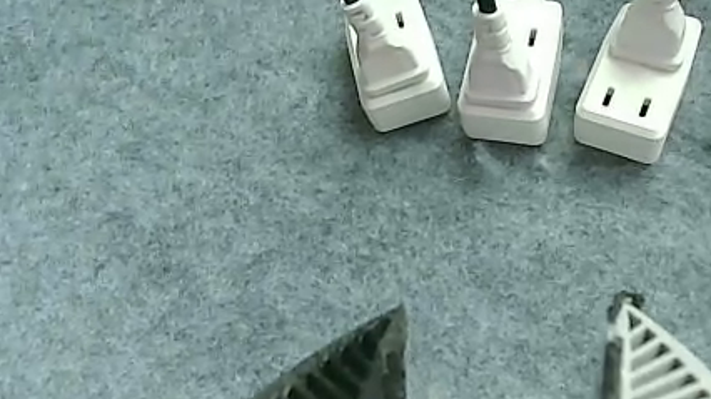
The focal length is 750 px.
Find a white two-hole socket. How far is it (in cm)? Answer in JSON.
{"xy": [628, 102], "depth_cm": 23.7}
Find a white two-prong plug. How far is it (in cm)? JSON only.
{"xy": [398, 72], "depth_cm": 25.0}
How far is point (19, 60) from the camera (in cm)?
32.1
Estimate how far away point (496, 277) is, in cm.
24.8
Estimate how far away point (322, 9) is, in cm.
30.0
